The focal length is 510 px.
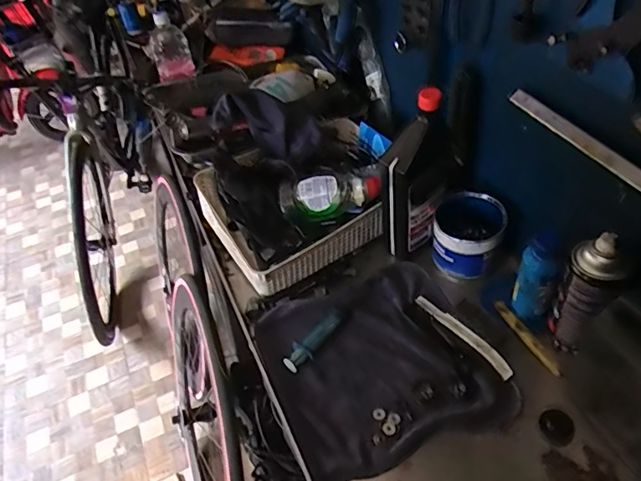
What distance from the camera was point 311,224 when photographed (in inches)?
31.55

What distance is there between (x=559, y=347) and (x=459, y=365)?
128 mm

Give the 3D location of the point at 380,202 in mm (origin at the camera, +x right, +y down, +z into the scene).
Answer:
(93, -59, 784)

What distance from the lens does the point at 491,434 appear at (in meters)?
0.593

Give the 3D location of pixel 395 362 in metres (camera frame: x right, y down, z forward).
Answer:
(0.099, 0.162, 0.671)

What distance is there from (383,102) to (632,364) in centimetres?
67.7

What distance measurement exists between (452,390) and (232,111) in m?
0.577

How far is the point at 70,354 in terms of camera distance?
5.866 ft

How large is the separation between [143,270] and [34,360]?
494 millimetres

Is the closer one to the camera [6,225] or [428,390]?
[428,390]

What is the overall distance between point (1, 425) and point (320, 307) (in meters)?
1.403

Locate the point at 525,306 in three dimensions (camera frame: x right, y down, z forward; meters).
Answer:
(0.273, 0.088, 0.676)

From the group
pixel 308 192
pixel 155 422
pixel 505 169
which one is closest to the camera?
pixel 505 169

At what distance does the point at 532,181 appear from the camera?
67.1cm

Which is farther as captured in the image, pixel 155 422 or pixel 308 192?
pixel 155 422

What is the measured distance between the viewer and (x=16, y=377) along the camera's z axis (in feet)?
5.688

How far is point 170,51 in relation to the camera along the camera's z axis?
1147mm

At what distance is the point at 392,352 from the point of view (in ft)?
2.241

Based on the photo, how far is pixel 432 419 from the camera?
2.005 feet

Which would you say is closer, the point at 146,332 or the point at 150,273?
the point at 146,332

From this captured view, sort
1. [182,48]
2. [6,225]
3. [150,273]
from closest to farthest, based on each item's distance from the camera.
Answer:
[182,48] → [150,273] → [6,225]

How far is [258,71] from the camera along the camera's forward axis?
1.196 m

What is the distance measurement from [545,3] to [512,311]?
15.22 inches
